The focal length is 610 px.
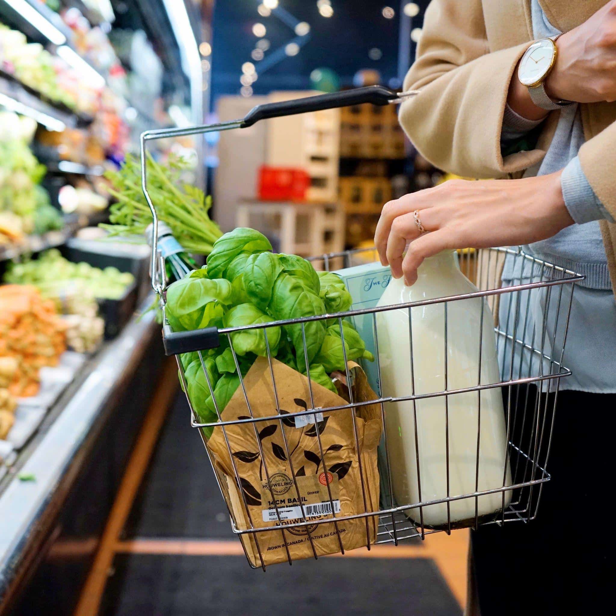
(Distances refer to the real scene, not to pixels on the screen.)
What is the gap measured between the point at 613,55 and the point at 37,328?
86.1 inches

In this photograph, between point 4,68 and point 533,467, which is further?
point 4,68

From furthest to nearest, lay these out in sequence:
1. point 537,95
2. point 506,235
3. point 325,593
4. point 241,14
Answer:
point 241,14 > point 325,593 > point 537,95 > point 506,235

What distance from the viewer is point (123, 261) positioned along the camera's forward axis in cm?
355

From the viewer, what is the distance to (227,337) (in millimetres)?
615

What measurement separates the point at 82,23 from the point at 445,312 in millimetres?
3544

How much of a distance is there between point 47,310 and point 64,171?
1.47 metres

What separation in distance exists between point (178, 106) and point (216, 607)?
7.14m

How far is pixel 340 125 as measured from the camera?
311 inches

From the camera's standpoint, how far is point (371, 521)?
2.21 feet

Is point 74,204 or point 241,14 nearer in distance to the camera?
point 74,204

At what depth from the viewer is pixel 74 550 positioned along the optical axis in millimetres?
1701

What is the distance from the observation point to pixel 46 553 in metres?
1.46

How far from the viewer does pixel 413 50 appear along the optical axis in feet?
28.9

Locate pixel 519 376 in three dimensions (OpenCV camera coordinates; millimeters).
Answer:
(270, 88, 782)

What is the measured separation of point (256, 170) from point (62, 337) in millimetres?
6033

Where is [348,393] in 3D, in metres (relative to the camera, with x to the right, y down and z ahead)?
(0.05, 0.10, 0.69)

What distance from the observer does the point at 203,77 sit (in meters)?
8.92

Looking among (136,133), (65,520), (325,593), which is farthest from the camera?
(136,133)

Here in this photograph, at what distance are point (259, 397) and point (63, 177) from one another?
355 cm

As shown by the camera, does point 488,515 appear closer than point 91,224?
Yes

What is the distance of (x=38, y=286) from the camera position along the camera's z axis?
8.87 ft

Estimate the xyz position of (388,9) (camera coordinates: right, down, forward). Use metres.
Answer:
(1.15, -4.28, 8.80)
